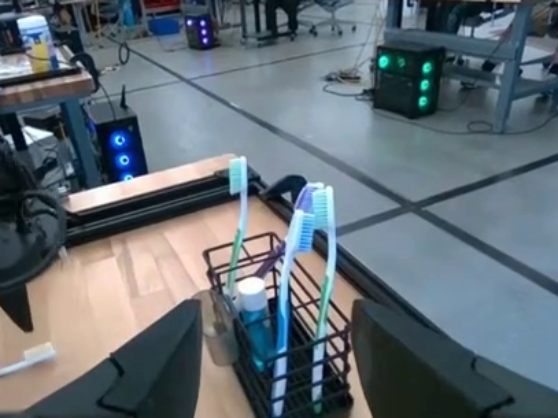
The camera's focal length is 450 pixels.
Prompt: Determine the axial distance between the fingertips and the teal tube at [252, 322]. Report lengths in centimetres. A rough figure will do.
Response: 23

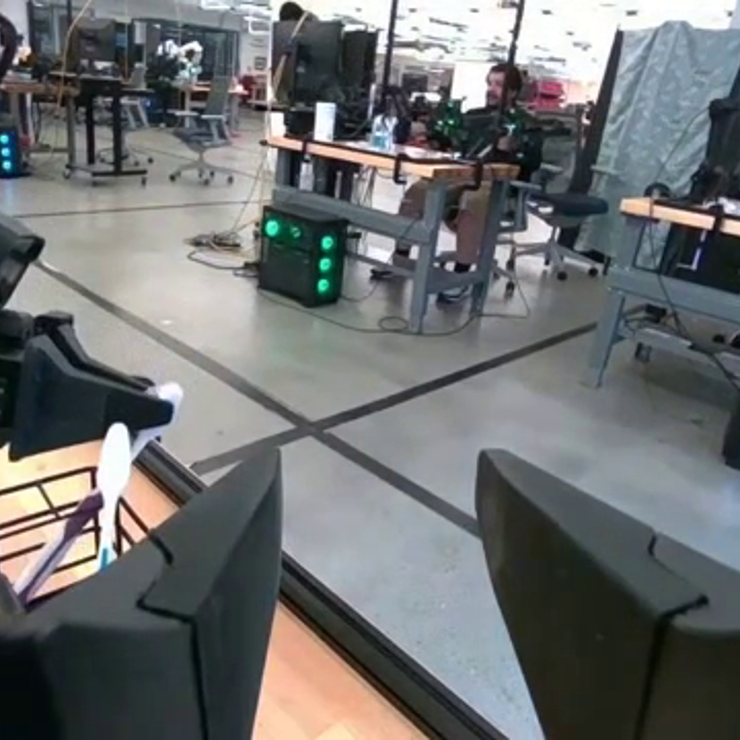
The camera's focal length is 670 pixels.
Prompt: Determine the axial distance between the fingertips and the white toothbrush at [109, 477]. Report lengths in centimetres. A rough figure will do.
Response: 16

